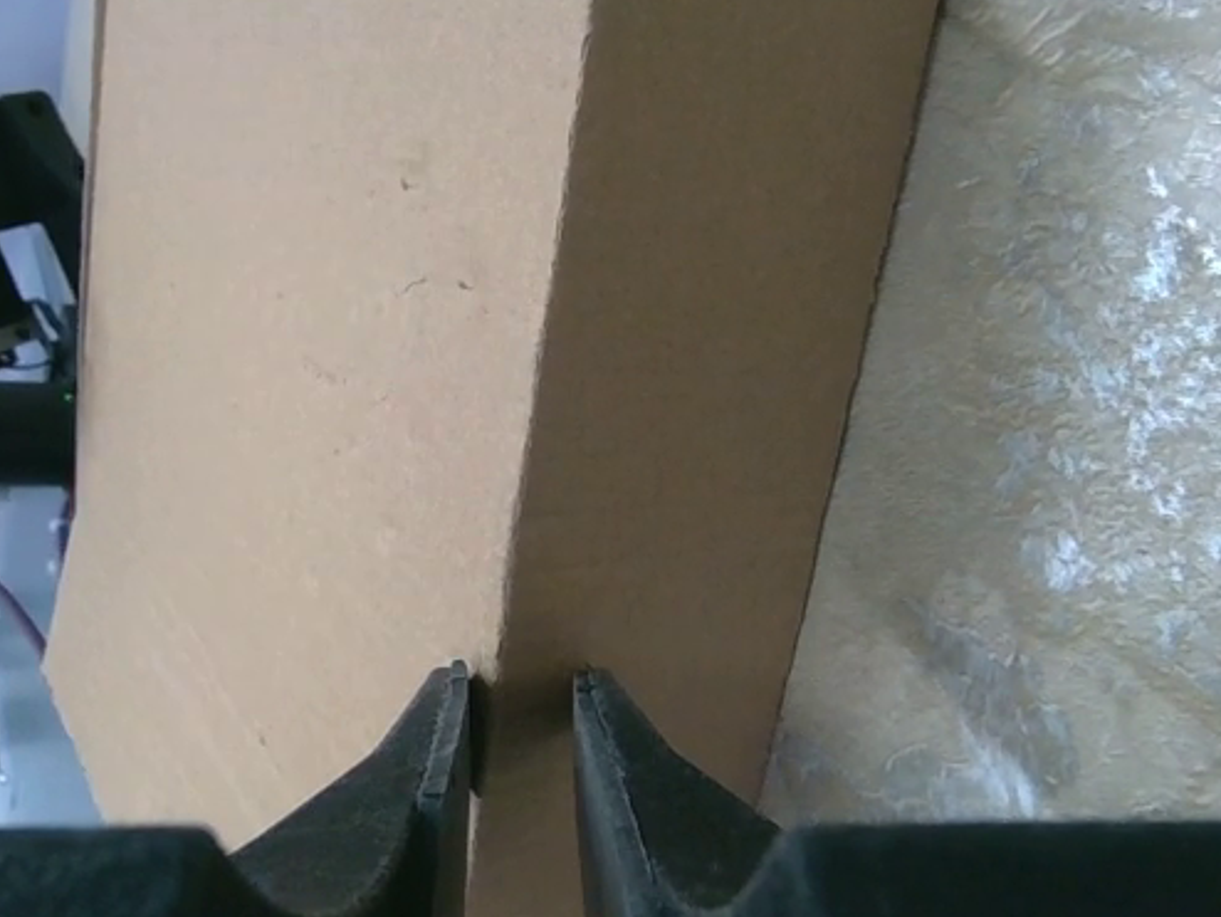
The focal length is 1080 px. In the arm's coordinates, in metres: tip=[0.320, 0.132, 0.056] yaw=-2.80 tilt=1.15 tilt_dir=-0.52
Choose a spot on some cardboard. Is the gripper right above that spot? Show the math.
Cardboard: at (505, 100)
Spot straight below the gripper: (657, 642)
Error right in the image ≈ -0.002 m
Error up in the image ≈ 0.077 m
Image right, in the arm's axes = (cos(yaw), sin(yaw)) = (cos(-2.80), sin(-2.80)) = (-0.942, -0.335)
Image up, in the arm's axes = (-sin(yaw), cos(yaw)) = (0.335, -0.942)
Move = error right × image right + error up × image up = -0.002 × (-0.942, -0.335) + 0.077 × (0.335, -0.942) = (0.028, -0.072) m
Goal = tip + move = (0.320, 0.132) + (0.028, -0.072) = (0.348, 0.060) m
Distance to move = √(0.028² + (-0.072)²) = 0.077 m
Lined up (within 0.02 m)? 0.077 ≥ 0.02, so no
